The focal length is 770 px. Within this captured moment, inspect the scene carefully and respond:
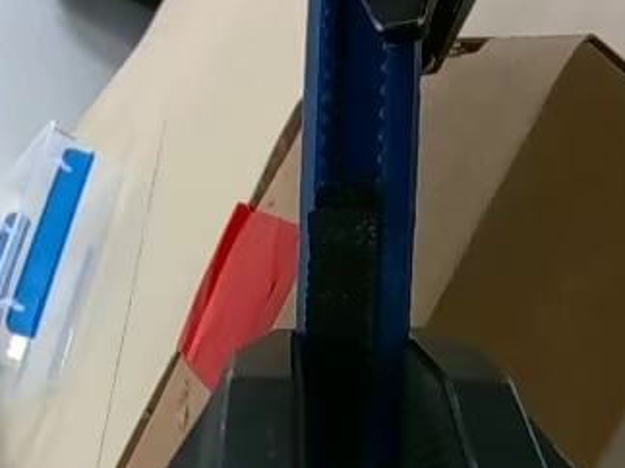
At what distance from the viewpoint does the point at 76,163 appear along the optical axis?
60.9cm

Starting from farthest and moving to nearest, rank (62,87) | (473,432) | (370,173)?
(62,87)
(370,173)
(473,432)

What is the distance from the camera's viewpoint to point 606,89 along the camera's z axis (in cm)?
13.3

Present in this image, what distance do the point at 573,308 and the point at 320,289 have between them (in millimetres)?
65

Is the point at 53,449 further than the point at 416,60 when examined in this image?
Yes

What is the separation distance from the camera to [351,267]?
91mm

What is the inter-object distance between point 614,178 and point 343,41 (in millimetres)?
65

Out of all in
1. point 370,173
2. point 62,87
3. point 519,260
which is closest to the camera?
point 370,173

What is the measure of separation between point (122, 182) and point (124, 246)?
7.4cm

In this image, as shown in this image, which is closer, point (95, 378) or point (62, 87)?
point (95, 378)

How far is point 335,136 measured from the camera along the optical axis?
0.096m

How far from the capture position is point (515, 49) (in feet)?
0.480

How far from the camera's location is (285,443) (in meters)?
0.066

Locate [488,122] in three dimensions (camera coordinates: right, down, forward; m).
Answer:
(0.031, -0.020, 0.140)

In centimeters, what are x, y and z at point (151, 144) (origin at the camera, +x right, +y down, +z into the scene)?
(-10.8, -6.0, 51.9)

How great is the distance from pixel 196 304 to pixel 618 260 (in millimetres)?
125

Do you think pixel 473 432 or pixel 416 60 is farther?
pixel 416 60

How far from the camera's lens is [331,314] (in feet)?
0.297

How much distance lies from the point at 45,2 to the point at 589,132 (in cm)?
91.7

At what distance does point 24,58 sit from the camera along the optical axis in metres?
0.880

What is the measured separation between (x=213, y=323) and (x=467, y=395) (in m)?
0.142

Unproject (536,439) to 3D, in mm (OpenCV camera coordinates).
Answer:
(21, 19, 71)

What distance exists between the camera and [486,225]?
12.8cm
